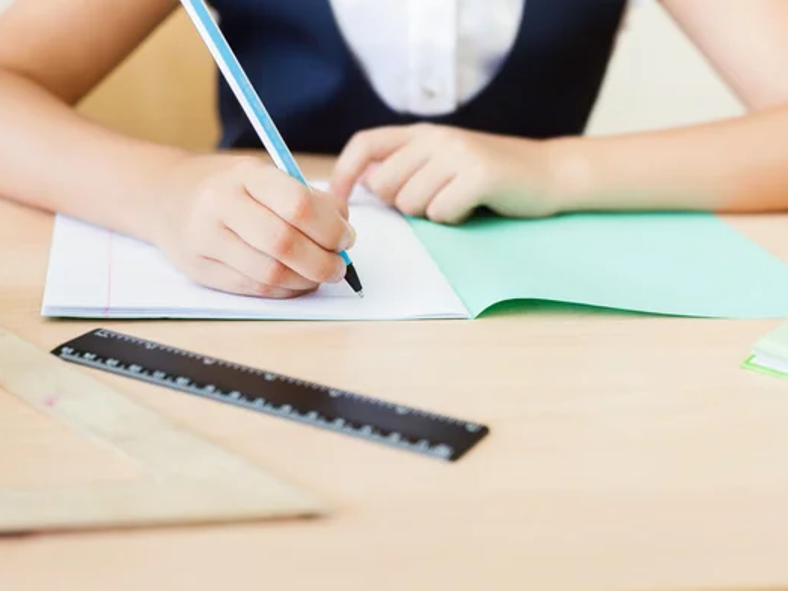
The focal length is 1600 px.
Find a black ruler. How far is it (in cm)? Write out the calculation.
Location: (274, 392)
Opposite edges: (58, 347), (473, 444)
Size in pixels = sqrt((473 - 58)^2 + (444 - 347)^2) = 426 px
Physical size: about 15.2 cm
Depth = focal length * physical size / size in pixels = 1600 * 15.2 / 426 = 57.1 cm
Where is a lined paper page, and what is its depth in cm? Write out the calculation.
Location: (172, 294)
Opposite edges: (48, 279), (443, 279)
Size in pixels = 443 - 48 = 395 px
Physical size: about 16.4 cm
Depth = focal length * physical size / size in pixels = 1600 * 16.4 / 395 = 66.4 cm
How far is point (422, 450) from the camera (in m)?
0.54
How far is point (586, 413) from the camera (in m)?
0.57
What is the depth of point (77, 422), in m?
0.55
